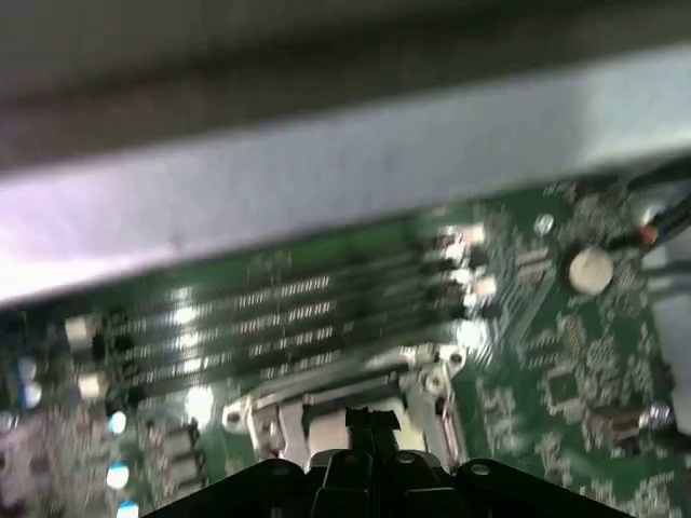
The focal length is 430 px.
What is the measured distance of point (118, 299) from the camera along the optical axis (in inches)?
6.53

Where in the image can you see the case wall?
(324, 162)

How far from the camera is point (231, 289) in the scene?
0.563 feet

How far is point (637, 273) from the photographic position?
0.634 feet

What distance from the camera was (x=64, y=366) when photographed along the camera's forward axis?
0.542 feet

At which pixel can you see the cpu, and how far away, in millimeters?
[324, 434], 169 millimeters

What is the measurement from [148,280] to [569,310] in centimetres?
18.0

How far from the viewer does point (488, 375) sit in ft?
0.61

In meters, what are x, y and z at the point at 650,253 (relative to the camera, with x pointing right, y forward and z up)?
(0.151, 0.209, 0.006)

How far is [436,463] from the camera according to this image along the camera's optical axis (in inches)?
4.39

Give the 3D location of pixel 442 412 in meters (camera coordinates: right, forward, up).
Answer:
(0.040, 0.176, -0.061)

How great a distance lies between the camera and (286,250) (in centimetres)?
17.5

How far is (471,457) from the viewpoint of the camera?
0.603ft

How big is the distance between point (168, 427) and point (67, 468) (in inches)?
1.63

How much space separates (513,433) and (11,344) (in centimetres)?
20.9

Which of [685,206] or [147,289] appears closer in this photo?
[147,289]

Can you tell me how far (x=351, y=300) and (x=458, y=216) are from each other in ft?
0.19
